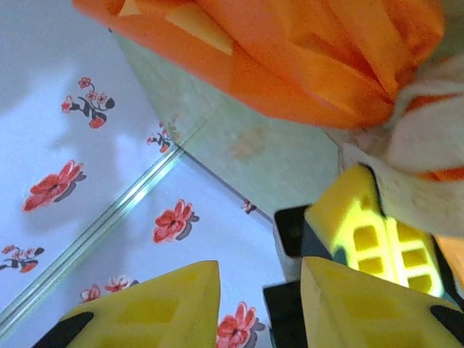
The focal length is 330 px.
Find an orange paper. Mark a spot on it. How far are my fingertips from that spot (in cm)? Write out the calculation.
Where the fingertips would meet: at (260, 274), depth ≈ 9.3 cm
Orange paper: at (309, 30), depth ≈ 11.9 cm
Ahead = object depth − fingertip depth = 11.9 − 9.3 = 2.6 cm
Right of the fingertips ≈ 1.8 cm
Down from the fingertips ≈ -7.8 cm
Distance = √(ahead² + right² + down²) = √(2.6² + 1.8² + (-7.8)²) = 8.4 cm
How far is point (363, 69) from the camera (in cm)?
13.2
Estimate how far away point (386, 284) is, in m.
0.07
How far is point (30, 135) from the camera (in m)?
0.50
